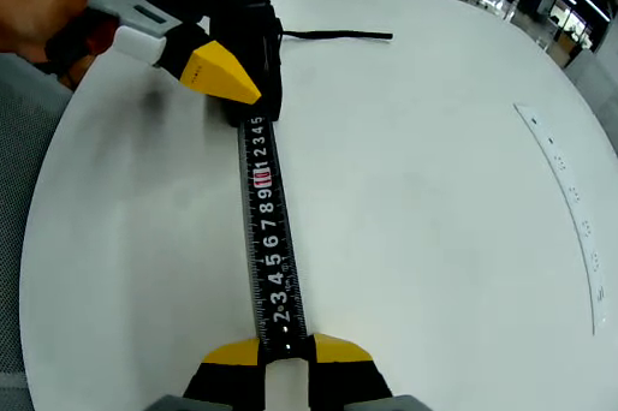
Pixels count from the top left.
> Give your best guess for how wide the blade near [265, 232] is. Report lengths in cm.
About 2.3 cm, judging by the image.
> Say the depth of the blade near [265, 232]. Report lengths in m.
It's about 0.130 m away.
